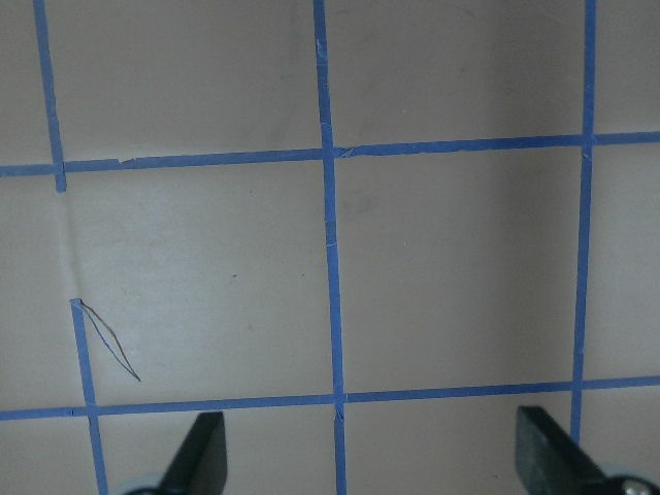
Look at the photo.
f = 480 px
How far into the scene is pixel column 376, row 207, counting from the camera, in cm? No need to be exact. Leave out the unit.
45
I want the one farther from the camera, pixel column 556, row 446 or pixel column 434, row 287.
pixel column 434, row 287
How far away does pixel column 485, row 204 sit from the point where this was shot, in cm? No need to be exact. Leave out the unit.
45
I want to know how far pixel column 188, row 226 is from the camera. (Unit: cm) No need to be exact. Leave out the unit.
45
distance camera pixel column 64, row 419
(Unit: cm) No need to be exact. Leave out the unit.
48
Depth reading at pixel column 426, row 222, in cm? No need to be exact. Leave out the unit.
45
